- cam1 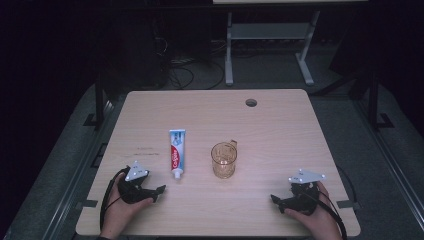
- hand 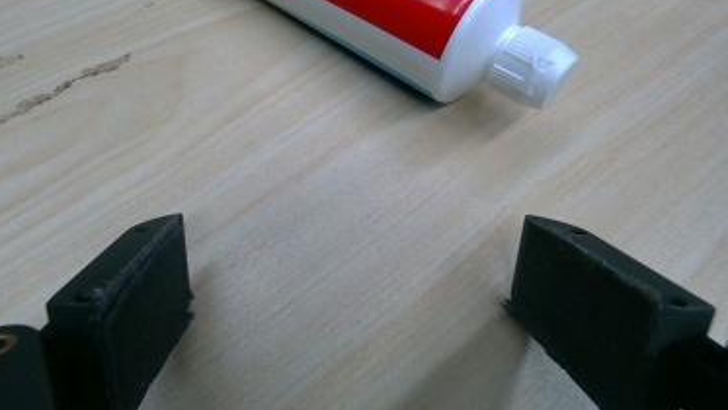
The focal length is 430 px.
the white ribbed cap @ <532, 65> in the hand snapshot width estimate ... 1.9cm
